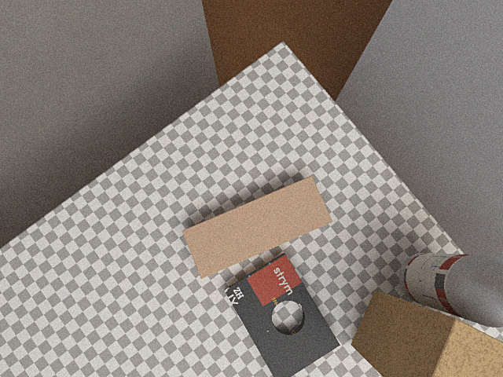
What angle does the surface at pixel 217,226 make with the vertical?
around 90°
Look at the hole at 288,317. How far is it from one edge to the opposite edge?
around 38 millimetres
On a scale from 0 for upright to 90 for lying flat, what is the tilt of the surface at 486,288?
around 24°
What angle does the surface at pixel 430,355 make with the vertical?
around 0°
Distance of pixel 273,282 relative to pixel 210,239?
around 89 millimetres
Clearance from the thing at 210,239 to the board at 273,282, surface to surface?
around 11 millimetres
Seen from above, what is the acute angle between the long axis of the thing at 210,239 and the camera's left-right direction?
around 23°
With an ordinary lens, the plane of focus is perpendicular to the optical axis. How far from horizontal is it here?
around 9°
